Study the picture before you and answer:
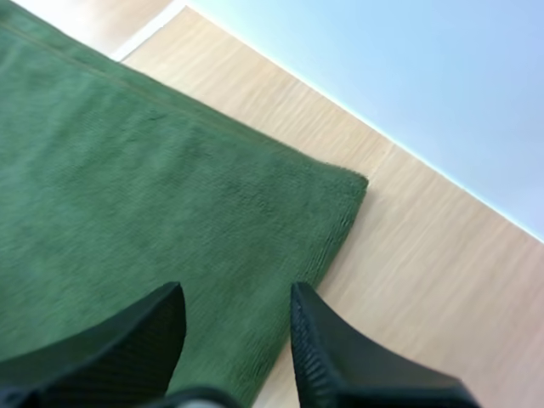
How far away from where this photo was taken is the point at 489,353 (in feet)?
0.497

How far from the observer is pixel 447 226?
0.175 meters

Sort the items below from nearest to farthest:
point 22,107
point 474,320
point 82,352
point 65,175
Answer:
1. point 82,352
2. point 474,320
3. point 65,175
4. point 22,107

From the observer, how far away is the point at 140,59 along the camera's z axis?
25.0 cm

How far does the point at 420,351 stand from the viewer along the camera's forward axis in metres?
0.156

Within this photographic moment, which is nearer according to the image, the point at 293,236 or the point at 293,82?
the point at 293,236

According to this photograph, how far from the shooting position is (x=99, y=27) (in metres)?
0.268

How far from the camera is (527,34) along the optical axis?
0.599 feet

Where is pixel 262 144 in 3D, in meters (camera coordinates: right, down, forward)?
(-0.008, -0.039, 0.206)

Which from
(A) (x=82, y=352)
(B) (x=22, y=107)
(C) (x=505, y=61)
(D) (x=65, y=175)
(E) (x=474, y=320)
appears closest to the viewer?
(A) (x=82, y=352)

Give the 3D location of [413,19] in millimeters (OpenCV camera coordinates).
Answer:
(83, -112, 196)

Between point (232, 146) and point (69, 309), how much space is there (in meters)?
0.133

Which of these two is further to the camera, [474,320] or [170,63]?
[170,63]

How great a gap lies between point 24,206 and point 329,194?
197 millimetres

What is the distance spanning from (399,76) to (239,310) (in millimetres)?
169

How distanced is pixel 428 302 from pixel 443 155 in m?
0.084

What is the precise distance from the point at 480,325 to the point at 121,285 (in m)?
0.188

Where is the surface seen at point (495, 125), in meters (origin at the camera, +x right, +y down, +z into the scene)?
(0.128, -0.048, 0.190)

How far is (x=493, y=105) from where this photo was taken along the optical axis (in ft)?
0.632

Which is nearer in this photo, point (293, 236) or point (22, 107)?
point (293, 236)

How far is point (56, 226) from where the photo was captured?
8.05 inches

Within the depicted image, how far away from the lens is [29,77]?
25.3cm

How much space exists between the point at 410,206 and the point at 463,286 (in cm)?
4.9
